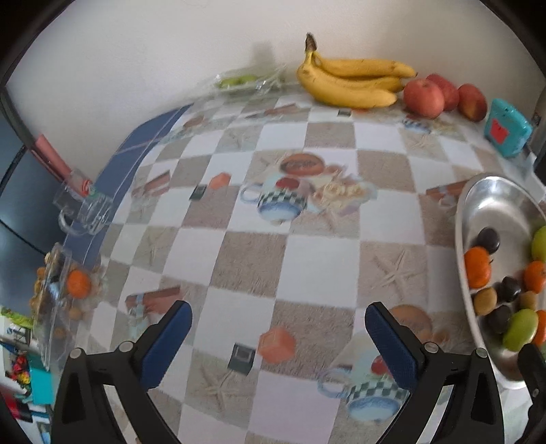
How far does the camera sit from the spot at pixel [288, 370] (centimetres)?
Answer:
The spot at pixel [288, 370] sits about 14.0 centimetres away.
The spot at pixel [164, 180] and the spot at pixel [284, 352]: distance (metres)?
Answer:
I'd say 0.293 metres.
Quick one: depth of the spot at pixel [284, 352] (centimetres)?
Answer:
Depth: 14.7 centimetres.
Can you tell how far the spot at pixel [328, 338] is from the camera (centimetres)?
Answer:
14.6 centimetres or so.
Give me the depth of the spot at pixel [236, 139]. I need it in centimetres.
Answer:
That's 28.5 centimetres.
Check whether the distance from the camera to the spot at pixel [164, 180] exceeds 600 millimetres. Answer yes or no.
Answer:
No
